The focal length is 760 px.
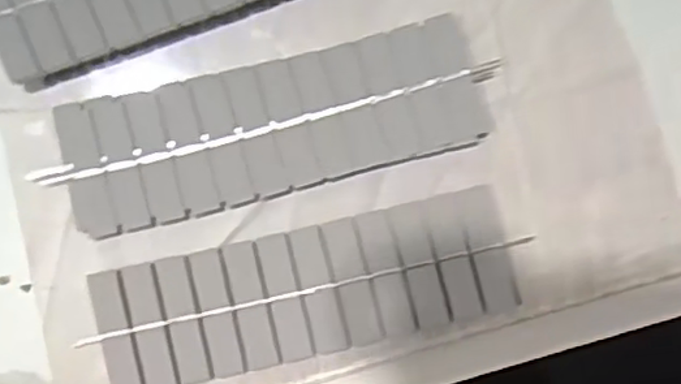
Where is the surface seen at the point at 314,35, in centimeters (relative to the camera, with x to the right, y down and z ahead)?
(-0.8, -4.9, 24.0)

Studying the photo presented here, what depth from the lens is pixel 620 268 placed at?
24.6cm

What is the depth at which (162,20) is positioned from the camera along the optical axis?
9.04 inches

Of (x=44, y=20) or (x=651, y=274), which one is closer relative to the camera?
(x=44, y=20)

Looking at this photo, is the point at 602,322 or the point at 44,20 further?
the point at 602,322

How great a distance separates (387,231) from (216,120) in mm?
63

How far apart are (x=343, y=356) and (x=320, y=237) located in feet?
0.12

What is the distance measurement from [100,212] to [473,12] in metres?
0.13

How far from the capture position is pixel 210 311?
23.3 cm

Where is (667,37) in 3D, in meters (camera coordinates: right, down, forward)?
(0.103, -0.049, 0.248)

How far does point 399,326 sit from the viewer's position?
9.38 inches

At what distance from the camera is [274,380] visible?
238mm

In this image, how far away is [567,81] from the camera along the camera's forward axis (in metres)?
0.25

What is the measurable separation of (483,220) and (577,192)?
0.03m

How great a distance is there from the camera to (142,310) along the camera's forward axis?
0.761 feet

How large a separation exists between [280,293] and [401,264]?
0.126 feet

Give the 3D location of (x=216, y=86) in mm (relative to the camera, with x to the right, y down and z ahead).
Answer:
(-38, -33, 234)

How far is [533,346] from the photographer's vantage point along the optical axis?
245 millimetres

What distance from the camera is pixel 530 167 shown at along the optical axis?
24.5cm

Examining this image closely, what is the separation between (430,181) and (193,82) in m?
0.08
